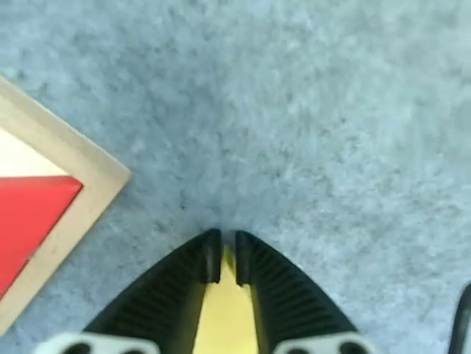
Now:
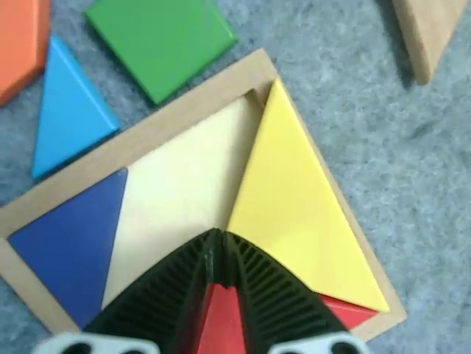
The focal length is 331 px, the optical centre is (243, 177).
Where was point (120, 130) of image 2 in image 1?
out of view
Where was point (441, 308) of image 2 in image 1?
[196, 163]
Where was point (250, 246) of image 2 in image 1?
on the gripper
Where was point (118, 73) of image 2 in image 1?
out of view
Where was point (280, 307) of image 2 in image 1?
on the gripper
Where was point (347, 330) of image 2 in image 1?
on the gripper
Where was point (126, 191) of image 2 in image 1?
out of view
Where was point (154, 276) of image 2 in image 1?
on the gripper
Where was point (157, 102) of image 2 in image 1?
out of view
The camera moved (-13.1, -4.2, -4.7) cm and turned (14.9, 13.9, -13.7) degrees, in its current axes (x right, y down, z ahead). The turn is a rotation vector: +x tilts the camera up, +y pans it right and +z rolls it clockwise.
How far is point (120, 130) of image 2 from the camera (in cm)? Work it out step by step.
Same point in image 1: out of view, so can't triangulate
Depth by eye ≈ 12.0 cm
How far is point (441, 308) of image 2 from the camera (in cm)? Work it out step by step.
Same point in image 1: (196, 163)
Lens distortion: small
Corrected for the turn = (196, 163) rotated by (-14.9, -13.9, 13.7) degrees = (102, 230)
Parallax in x = 102 - 441 = -339 px
Pixels from centre = 102 - 243 = -141 px
Depth = (focal length × move right - pixels from centre × move ahead) / parallax = (331 × (-13.1) - (-141) × (-4.7)) / (-339) = (-4336.1 - 662.7) / (-339) = -4998.8 / (-339) = 14.7 cm
